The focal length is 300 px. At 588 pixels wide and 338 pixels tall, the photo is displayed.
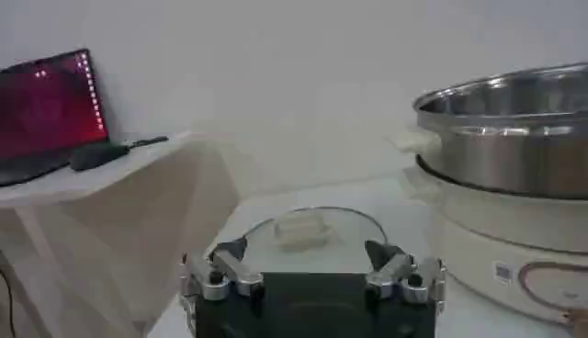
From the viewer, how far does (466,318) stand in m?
0.341

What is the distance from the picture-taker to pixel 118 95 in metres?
0.819

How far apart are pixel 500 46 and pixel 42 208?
135.1cm

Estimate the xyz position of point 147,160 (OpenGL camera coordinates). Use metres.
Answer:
(-0.272, 0.018, -0.569)

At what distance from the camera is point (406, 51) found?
65.9cm

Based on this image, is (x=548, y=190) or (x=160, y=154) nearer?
(x=548, y=190)

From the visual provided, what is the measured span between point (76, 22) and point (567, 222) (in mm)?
1038

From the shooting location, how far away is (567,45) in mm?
593

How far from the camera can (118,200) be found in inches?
36.50

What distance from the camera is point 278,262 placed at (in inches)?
20.40

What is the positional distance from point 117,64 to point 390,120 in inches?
28.22

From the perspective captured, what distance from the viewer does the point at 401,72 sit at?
0.675 metres

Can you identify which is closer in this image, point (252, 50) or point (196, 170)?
point (252, 50)

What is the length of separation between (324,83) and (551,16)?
17.82 inches

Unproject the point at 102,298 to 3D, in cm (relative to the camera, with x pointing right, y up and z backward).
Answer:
(-67.8, -45.9, -107.6)

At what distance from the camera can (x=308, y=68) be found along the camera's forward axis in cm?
71.1

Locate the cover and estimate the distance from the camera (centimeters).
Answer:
(310, 230), 51.8 centimeters

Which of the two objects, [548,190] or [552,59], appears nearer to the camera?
[548,190]
